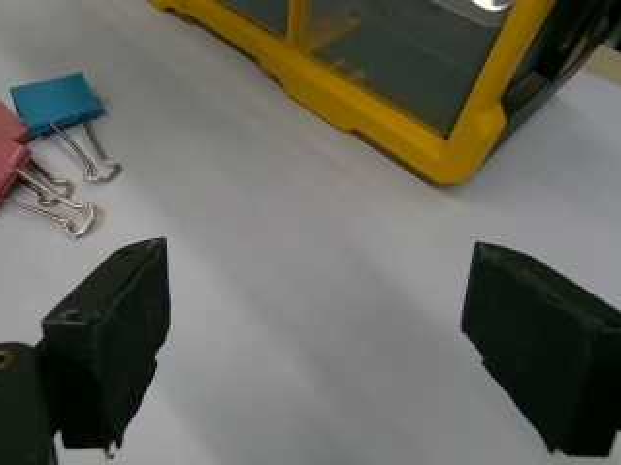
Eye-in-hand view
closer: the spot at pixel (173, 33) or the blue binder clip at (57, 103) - The blue binder clip at (57, 103)
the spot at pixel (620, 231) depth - 24 centimetres
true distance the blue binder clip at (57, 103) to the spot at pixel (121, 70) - 6 centimetres
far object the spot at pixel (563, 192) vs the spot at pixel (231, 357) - The spot at pixel (563, 192)
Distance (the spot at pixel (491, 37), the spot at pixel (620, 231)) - 13 centimetres
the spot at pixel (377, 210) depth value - 23 centimetres
